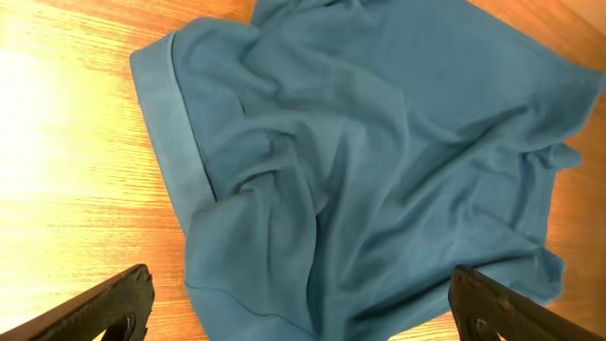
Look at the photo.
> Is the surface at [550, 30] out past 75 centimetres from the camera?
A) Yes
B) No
B
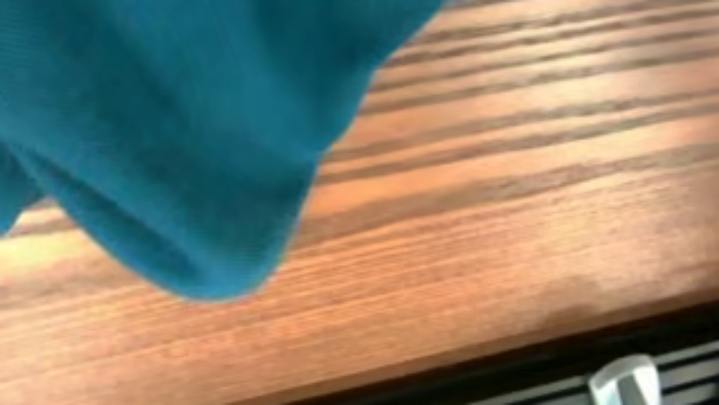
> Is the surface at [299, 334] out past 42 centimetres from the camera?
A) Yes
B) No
B
